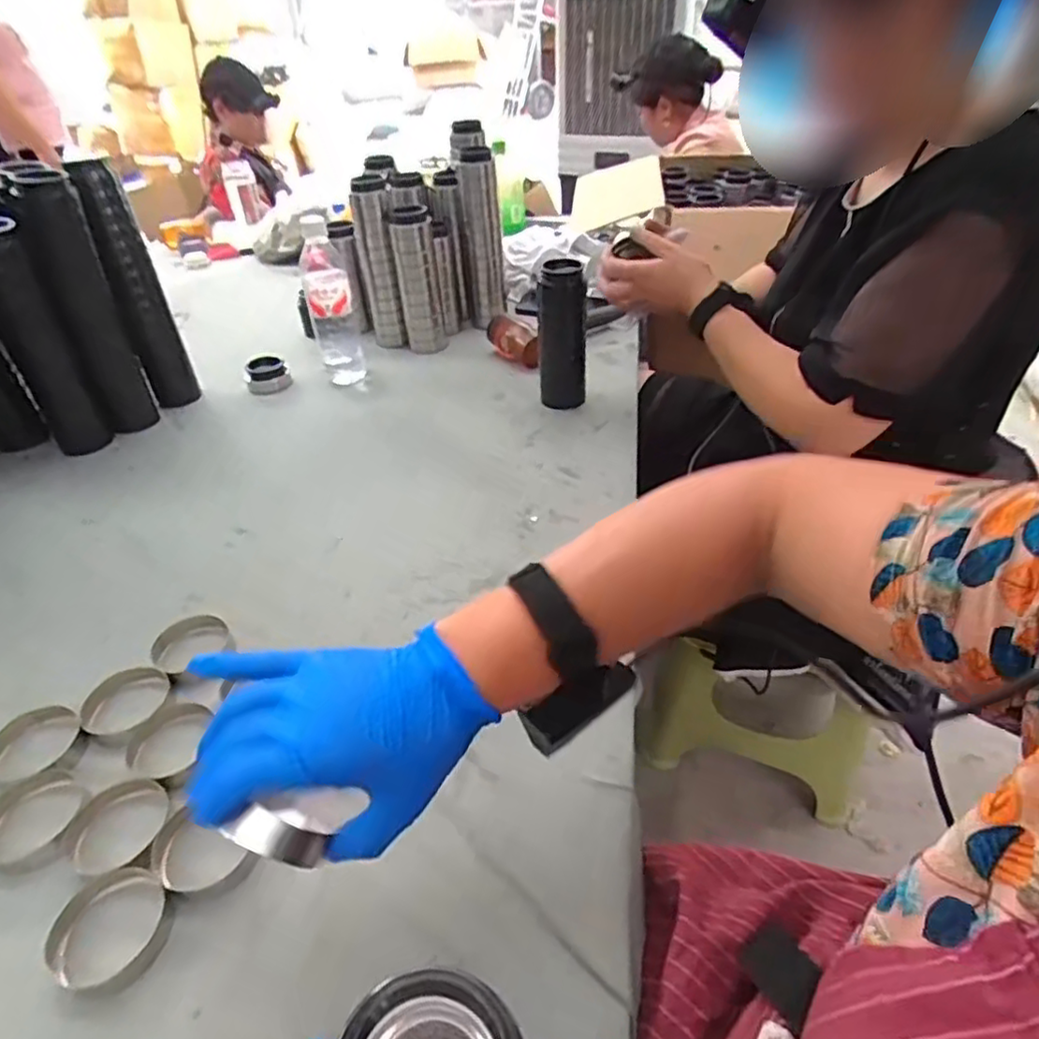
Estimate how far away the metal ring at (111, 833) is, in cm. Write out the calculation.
Edges: (74, 869), (159, 784)
True span ≈ 8.6 cm
Span in pixels = sqrt((159 - 74)^2 + (869 - 784)^2) = 120 px
Focal length ≈ 650 px
Distance = focal length * true span / span in pixels = 650 * 8.6 / 120 = 46.6 cm
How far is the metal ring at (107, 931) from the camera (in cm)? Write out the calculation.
Edges: (49, 931), (169, 931)
True span ≈ 7.4 cm
Span in pixels = 169 - 49 = 120 px
Distance = focal length * true span / span in pixels = 650 * 7.4 / 120 = 40.1 cm
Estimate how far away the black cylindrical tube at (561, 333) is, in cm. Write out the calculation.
Edges: (562, 257), (565, 410)
True span ≈ 20.4 cm
Span in pixels = sqrt((565 - 562)^2 + (410 - 257)^2) = 153 px
Distance = focal length * true span / span in pixels = 650 * 20.4 / 153 = 86.7 cm
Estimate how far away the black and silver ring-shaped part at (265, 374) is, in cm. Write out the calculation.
Edges: (245, 375), (291, 375)
True span ≈ 7.2 cm
Span in pixels = 291 - 245 = 46 px
Distance = focal length * true span / span in pixels = 650 * 7.2 / 46 = 101.7 cm
